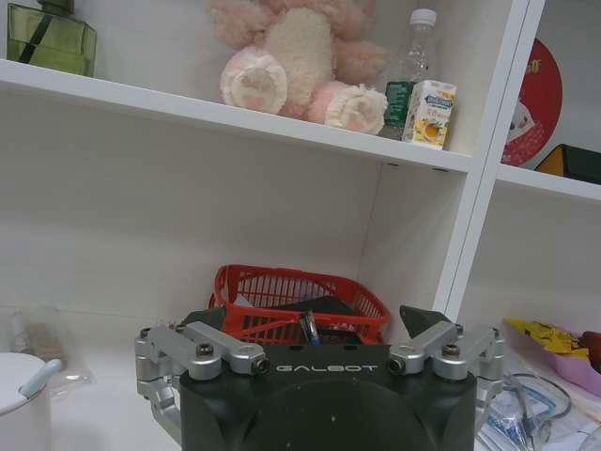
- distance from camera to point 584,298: 79.3 cm
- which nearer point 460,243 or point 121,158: Point 460,243
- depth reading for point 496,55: 39.5 cm
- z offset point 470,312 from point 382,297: 17.3 cm
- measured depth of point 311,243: 64.9 cm
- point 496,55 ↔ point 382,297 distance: 35.4 cm
